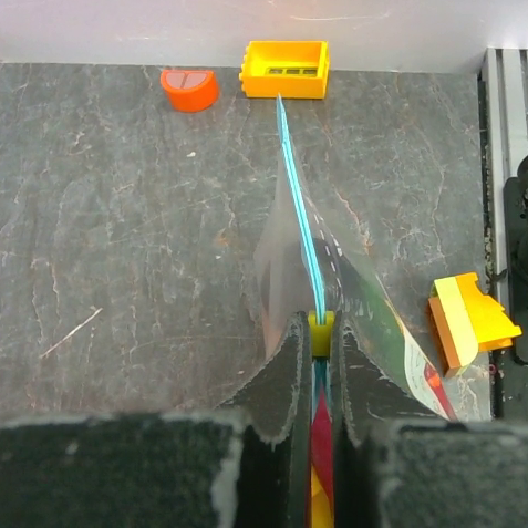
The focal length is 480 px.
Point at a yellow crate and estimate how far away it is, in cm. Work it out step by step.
Position in the image: (285, 69)
Opposite edges: (241, 70), (328, 70)
Size in the image = 328 − 241 = 87 px
Actual size ≈ 10.5 cm
Distance = focal length × actual size / size in the image = 480 × 10.5 / 87 = 57.9 cm
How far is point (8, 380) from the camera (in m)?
0.435
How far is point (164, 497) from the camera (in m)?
0.030
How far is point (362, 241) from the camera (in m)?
0.483
